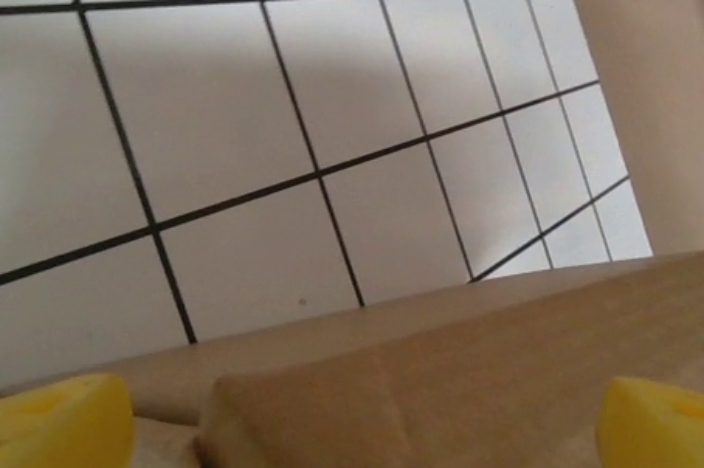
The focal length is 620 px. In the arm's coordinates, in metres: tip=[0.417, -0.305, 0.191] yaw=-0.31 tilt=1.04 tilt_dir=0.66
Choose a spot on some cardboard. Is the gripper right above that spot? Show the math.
Cardboard: at (442, 439)
Where the gripper would land: (329, 405)
Error right in the image ≈ 0.018 m
Error up in the image ≈ -0.005 m
Image right, in the arm's axes = (cos(yaw), sin(yaw)) = (cos(-0.31), sin(-0.31)) = (0.952, -0.305)
Image up, in the arm's axes = (-sin(yaw), cos(yaw)) = (0.305, 0.952)
Move = error right × image right + error up × image up = 0.018 × (0.952, -0.305) + (-0.005) × (0.305, 0.952) = (0.016, -0.010) m
New position = tip + move = (0.417, -0.305) + (0.016, -0.010) = (0.433, -0.315) m
Distance to move = √(0.016² + (-0.010)²) = 0.019 m
Lined up (within 0.02 m)? 0.019 < 0.02, so yes
